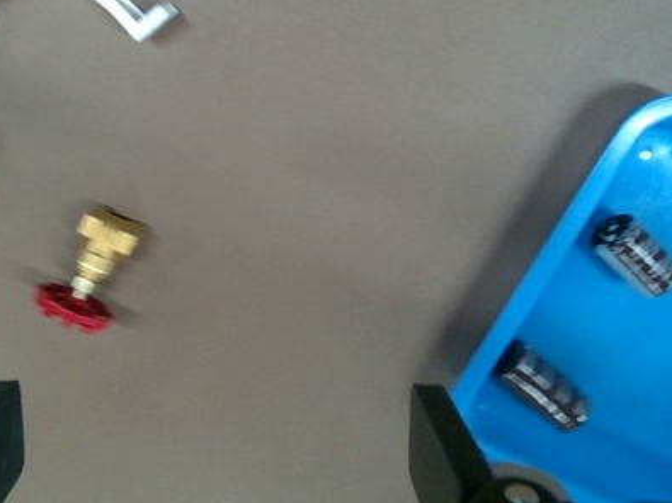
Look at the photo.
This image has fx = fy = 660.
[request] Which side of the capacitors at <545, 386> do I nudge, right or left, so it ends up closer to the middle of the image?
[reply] Right.
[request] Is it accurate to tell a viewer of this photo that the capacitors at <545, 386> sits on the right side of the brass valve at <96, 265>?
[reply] Yes.
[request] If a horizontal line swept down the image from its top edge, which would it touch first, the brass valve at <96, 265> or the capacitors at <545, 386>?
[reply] The brass valve.
